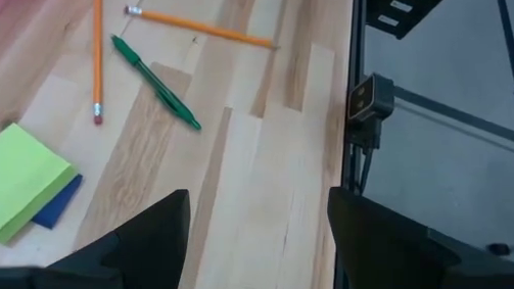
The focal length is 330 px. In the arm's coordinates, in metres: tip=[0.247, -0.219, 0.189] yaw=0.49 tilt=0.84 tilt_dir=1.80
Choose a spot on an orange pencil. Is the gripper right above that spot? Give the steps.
Orange pencil: at (134, 10)
Where the gripper would land: (174, 267)
Offset right in the picture ~ -0.068 m
Offset up in the picture ~ 0.283 m
Picture right, in the arm's axes = (cos(yaw), sin(yaw)) = (cos(0.49), sin(0.49)) = (0.882, 0.471)
Picture up, in the arm's axes = (-sin(yaw), cos(yaw)) = (-0.471, 0.882)
Move = offset right * picture right + offset up * picture up = -0.068 * (0.882, 0.471) + 0.283 * (-0.471, 0.882) = (-0.193, 0.218) m
Target = tip + move = (0.247, -0.219) + (-0.193, 0.218) = (0.054, -0.001) m
Distance to move = sqrt((-0.193)**2 + 0.218**2) = 0.291 m
Lined up (within 0.02 m)? 0.291 >= 0.02, so no
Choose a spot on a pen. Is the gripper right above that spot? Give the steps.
Pen: at (166, 95)
Where the gripper would land: (174, 267)
Offset right in the picture ~ -0.022 m
Offset up in the picture ~ 0.168 m
Picture right, in the arm's axes = (cos(yaw), sin(yaw)) = (cos(0.49), sin(0.49)) = (0.882, 0.471)
Picture up, in the arm's axes = (-sin(yaw), cos(yaw)) = (-0.471, 0.882)
Move = offset right * picture right + offset up * picture up = -0.022 * (0.882, 0.471) + 0.168 * (-0.471, 0.882) = (-0.099, 0.138) m
Target = tip + move = (0.247, -0.219) + (-0.099, 0.138) = (0.148, -0.081) m
Distance to move = sqrt((-0.099)**2 + 0.138**2) = 0.170 m
Lined up (within 0.02 m)? 0.170 >= 0.02, so no
